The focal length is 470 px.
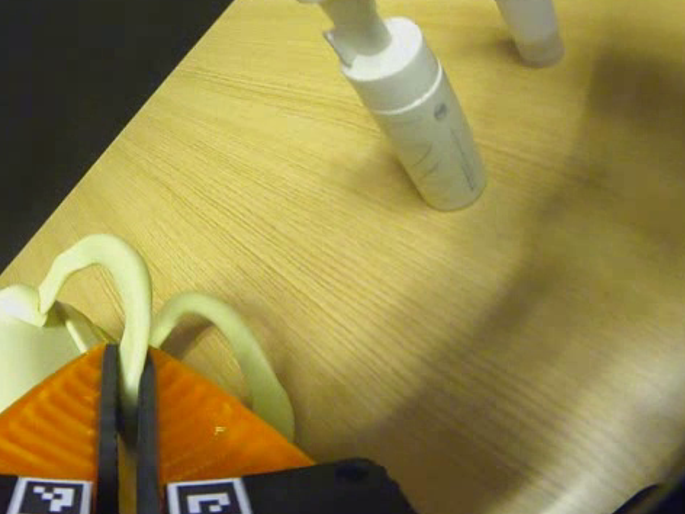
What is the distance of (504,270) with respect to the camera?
0.797ft

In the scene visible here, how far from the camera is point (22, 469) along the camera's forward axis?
0.073 meters

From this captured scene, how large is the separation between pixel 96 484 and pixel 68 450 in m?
0.014

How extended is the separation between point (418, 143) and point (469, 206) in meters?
0.075

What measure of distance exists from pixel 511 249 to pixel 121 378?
20.4 cm

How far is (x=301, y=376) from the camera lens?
25.9 centimetres

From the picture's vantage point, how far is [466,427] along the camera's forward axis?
0.210 meters

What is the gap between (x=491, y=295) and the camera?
240mm

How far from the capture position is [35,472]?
74 millimetres

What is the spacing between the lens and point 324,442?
23.3cm

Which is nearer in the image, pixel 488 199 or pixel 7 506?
pixel 7 506

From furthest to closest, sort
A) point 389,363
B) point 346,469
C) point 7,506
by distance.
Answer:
point 389,363 → point 346,469 → point 7,506

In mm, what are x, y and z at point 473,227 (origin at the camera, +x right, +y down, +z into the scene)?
(77, -15, 262)

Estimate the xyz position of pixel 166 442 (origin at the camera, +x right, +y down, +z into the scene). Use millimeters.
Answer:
(-36, 52, 99)

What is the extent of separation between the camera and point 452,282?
0.829 feet

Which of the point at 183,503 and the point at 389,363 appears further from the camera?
the point at 389,363

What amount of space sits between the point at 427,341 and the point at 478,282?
4.3 cm

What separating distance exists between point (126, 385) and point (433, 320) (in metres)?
0.168

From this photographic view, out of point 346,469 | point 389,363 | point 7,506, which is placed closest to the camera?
point 7,506

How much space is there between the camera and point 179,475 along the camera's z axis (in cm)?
8.8

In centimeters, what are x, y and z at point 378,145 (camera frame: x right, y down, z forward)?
(2.7, -8.3, 31.6)

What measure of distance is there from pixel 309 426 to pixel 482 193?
170 millimetres

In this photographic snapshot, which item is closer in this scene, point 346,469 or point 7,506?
point 7,506
